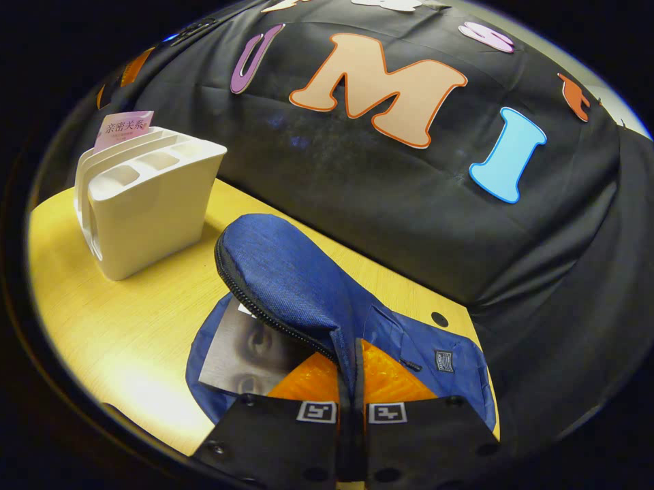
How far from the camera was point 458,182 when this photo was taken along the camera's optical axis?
0.457 m

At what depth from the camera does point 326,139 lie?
0.500 metres

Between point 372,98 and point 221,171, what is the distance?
520 millimetres

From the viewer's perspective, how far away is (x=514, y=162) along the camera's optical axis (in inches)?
14.70

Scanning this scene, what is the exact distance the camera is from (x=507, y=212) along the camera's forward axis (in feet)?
1.428

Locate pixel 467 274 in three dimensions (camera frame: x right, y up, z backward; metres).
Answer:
(0.413, -0.099, -0.541)

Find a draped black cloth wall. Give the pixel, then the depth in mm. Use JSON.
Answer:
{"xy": [341, 203], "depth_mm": 571}

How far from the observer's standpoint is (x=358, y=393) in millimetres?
75

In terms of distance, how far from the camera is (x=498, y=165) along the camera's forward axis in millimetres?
397

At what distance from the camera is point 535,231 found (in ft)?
1.361

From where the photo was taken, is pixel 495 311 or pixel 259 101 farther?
pixel 495 311

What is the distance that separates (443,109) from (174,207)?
1.960ft

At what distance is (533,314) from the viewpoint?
0.468m

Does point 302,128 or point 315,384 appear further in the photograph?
point 302,128

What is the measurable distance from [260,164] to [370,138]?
1.056 ft

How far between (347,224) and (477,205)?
0.362m

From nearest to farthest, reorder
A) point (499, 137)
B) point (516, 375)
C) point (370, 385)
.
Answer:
point (370, 385) < point (499, 137) < point (516, 375)

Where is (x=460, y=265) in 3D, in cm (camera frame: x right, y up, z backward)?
(38.2, -6.7, -53.8)

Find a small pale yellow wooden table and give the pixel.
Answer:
(123, 320)
